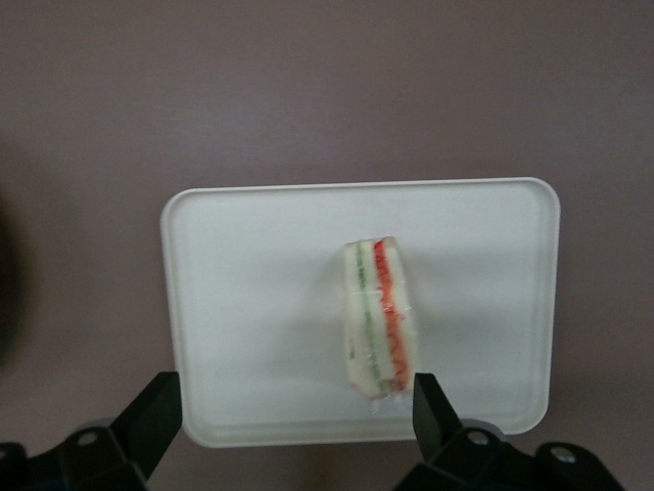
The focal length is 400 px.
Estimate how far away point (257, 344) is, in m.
0.400
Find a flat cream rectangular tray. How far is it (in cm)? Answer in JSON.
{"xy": [245, 296], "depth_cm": 39.2}
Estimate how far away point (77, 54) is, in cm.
35.7
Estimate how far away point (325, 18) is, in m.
0.355
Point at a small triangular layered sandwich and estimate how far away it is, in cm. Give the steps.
Position in the image: (378, 318)
Edges: (375, 240), (383, 397)
Apparent span = √((383 − 375)² + (397 − 240)²) = 157 px
Physical span ≈ 14.2 cm
Depth = focal length × physical span / apparent span = 400 × 14.2 / 157 = 36.2 cm
